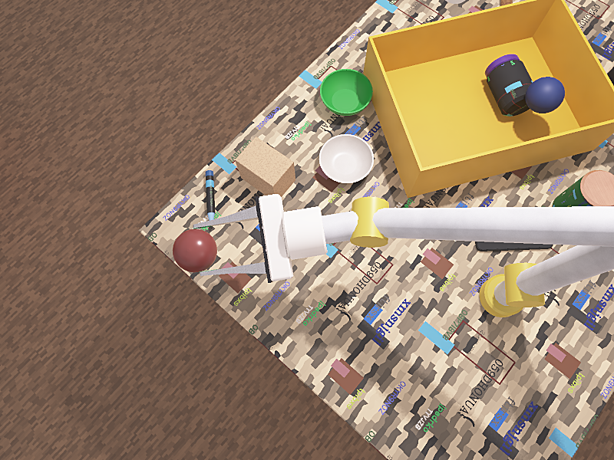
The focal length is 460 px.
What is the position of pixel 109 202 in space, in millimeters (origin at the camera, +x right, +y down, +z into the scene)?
(-767, -106, 1782)

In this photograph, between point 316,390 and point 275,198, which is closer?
point 275,198

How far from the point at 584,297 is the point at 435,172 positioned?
1.179 ft

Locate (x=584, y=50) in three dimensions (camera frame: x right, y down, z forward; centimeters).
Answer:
(53.6, -34.7, 88.8)

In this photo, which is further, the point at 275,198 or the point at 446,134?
the point at 446,134

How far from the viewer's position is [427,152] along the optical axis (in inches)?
37.02

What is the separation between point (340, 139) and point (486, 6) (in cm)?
50.0

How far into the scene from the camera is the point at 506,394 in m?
0.791

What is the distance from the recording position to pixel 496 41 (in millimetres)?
1009

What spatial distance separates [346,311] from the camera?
841 millimetres

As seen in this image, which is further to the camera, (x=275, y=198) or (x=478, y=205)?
(x=478, y=205)

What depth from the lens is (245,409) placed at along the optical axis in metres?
1.532

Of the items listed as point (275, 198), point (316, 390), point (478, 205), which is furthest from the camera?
point (478, 205)

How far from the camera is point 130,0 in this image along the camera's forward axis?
6.908ft

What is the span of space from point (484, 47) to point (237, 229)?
26.62 inches

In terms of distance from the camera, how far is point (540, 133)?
950mm

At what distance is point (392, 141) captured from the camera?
91.4cm

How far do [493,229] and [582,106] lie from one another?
0.559 m

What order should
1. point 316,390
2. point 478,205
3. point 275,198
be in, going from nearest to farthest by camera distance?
point 275,198 < point 316,390 < point 478,205

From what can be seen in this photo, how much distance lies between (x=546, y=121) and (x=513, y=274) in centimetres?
41.0

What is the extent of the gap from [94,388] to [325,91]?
50.07 inches

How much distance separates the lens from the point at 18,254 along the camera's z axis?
172.0 cm

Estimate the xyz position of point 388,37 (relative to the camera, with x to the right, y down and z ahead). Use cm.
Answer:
(16.0, -37.9, 90.1)
